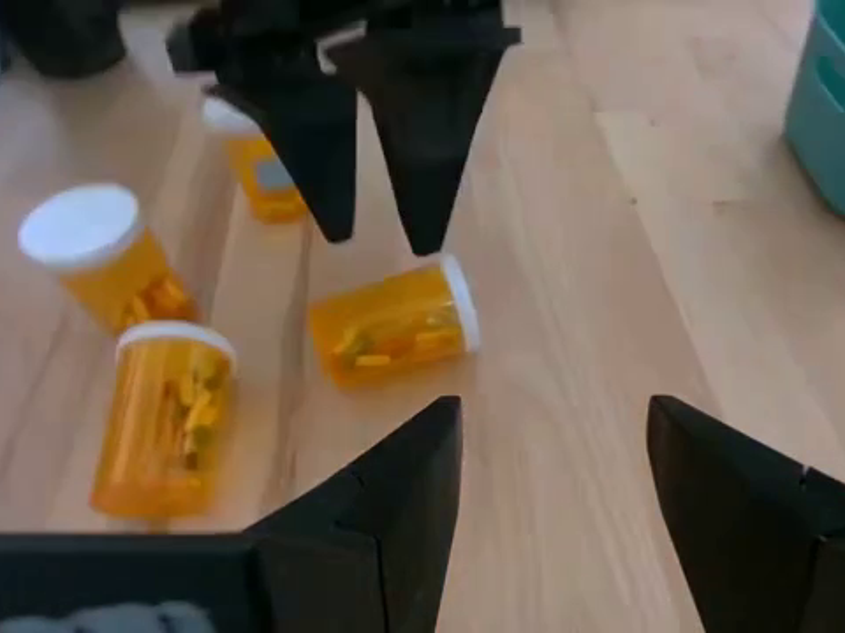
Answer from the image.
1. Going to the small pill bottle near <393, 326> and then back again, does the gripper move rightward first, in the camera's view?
no
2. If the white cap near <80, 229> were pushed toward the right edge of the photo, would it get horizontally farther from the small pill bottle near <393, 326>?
no
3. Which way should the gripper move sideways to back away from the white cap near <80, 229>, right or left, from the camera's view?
right
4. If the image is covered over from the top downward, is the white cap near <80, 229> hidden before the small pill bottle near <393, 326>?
yes
